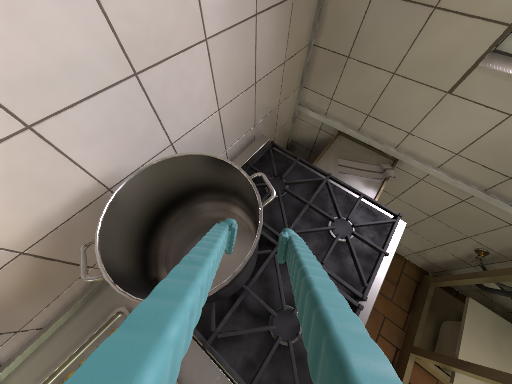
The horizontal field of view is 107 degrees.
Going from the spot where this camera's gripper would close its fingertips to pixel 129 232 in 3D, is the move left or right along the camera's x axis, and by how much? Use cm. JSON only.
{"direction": "left", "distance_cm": 29.9}

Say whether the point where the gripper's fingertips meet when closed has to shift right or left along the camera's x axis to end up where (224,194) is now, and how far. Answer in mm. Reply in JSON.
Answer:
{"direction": "left", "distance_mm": 102}

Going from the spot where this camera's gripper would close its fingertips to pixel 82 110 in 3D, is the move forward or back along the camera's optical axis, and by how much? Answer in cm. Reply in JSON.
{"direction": "forward", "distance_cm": 5.8}

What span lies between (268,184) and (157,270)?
0.405 m

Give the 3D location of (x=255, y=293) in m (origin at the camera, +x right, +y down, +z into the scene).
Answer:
(-0.002, 0.331, 0.620)

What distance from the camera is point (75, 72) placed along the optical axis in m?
0.317

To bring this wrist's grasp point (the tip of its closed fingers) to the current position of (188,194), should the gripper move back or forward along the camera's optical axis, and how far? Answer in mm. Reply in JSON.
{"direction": "forward", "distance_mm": 298}

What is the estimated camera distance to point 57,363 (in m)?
0.536

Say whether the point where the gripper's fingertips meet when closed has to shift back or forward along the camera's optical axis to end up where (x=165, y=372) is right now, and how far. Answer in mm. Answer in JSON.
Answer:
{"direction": "back", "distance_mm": 235}

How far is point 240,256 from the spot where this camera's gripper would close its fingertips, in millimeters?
368

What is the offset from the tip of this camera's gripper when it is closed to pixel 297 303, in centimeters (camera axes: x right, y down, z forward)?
(3.1, 1.3, -14.6)

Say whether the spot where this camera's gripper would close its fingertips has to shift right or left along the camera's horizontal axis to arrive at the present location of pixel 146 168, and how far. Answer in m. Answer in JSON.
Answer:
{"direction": "left", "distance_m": 0.250}

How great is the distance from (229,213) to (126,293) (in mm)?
424

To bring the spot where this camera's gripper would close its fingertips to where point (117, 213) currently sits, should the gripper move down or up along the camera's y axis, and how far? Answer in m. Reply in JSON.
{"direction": "up", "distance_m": 0.028}

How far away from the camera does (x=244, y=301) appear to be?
1.995 feet

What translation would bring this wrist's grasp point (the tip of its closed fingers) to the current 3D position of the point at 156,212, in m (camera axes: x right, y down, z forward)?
(-0.285, -0.016, 0.246)

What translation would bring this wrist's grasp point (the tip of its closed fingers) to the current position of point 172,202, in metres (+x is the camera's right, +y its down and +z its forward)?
(-0.255, -0.042, 0.281)

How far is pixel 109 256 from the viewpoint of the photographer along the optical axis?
35.8 centimetres

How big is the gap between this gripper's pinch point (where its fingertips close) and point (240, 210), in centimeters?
35.7

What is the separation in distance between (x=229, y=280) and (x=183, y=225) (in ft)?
1.393
